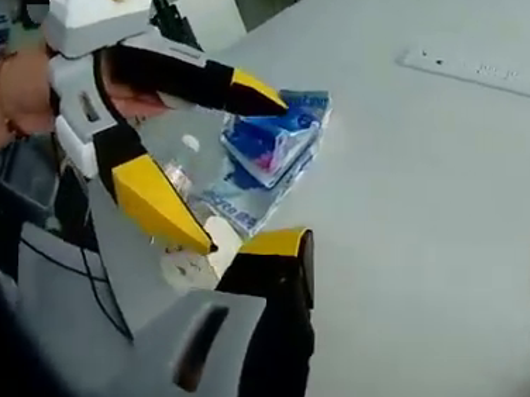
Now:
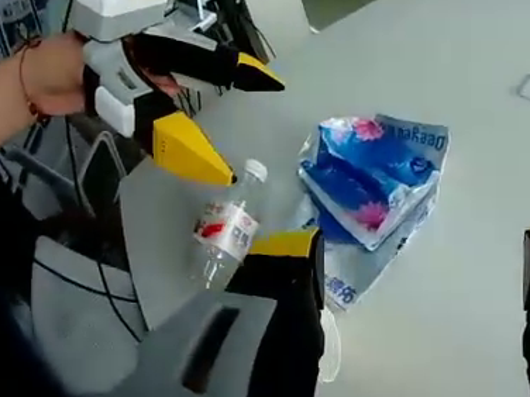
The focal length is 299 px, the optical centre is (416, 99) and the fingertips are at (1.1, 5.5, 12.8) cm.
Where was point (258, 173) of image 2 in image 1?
[192, 145]
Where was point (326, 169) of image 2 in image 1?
[239, 132]
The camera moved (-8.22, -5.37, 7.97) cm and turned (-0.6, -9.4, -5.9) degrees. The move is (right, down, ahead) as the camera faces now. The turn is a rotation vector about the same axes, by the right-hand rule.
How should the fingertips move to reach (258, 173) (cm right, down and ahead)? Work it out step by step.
Same point in image 1: (192, 145)
Lens distortion: too large to triangulate
Depth ≈ 29.4 cm
Right of the camera ≈ -17.8 cm
Down from the camera ≈ 8.4 cm
Offset = (right, down, depth) − fingertips = (-17.8, 8.4, 29.4) − (1.1, 5.5, 12.8) = (-18.9, 2.9, 16.6) cm
Would the fingertips close on that exact spot? no
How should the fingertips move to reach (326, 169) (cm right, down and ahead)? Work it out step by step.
Same point in image 1: (239, 132)
Lens distortion: large, but it mostly cancels out here
With the camera's turn undone = (239, 132) rotated by (0.6, 9.4, 5.9) degrees = (298, 112)
Disparity in y = 112 − 169 = -57 px
Pixels from centre = 112 − 99 = 13 px
Depth = (focal length × move down − pixels from centre × move ahead) ÷ disparity = (299 × (-5.37) − 13 × 7.97) ÷ (-57) = (-1605.63 − 103.61) ÷ (-57) = -1709.24 ÷ (-57) = 30.0 cm
Right of the camera ≈ -9.6 cm
Down from the camera ≈ 7.5 cm
Offset = (right, down, depth) − fingertips = (-9.6, 7.5, 30.0) − (1.1, 5.5, 12.8) = (-10.7, 2.0, 17.2) cm
Would the fingertips close on that exact spot? no
